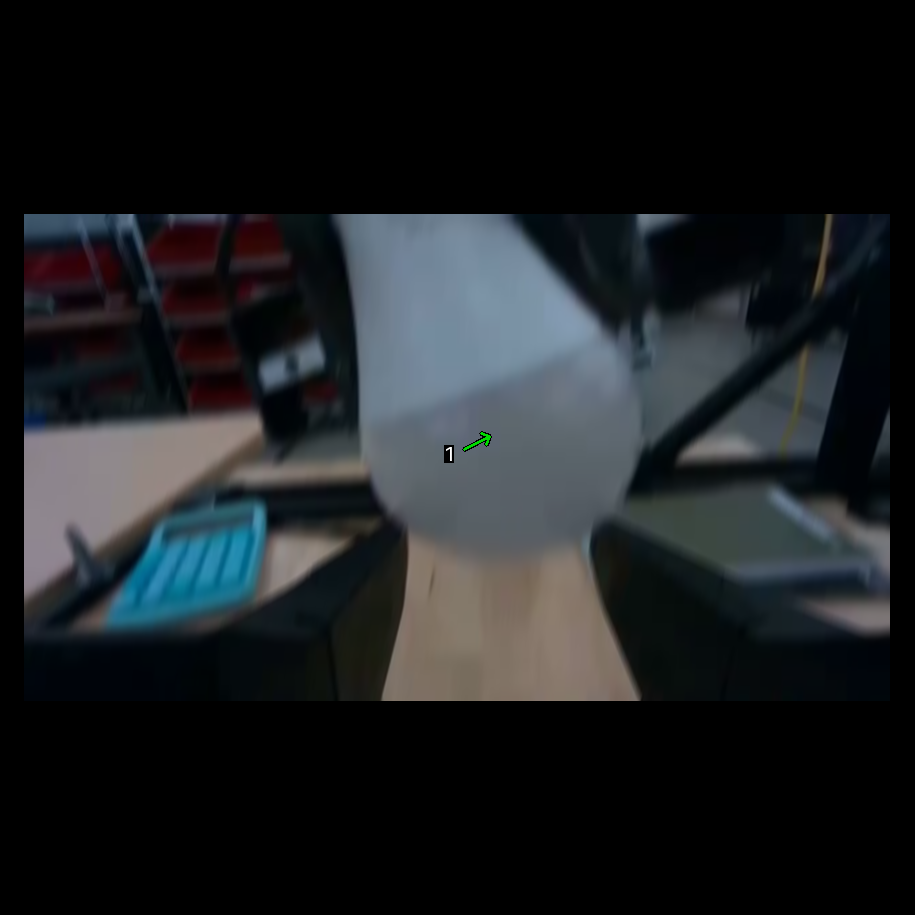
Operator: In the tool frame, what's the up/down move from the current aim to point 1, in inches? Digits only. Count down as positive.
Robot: -1.2
